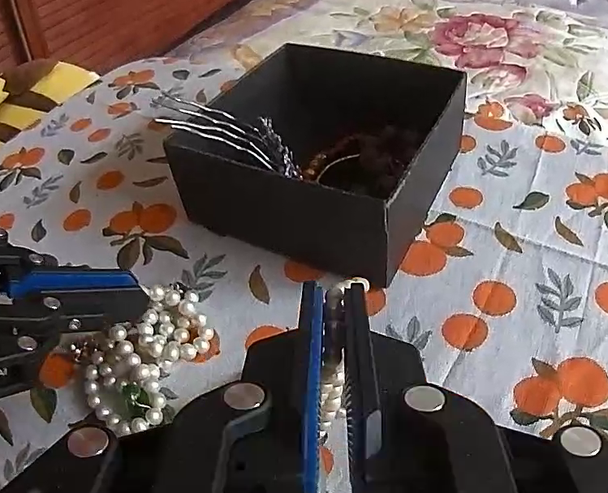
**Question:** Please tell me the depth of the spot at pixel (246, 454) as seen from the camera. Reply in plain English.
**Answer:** I'd estimate 76 millimeters.

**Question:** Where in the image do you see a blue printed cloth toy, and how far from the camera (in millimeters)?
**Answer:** The camera can't see the blue printed cloth toy from here.

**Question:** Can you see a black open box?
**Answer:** Yes.

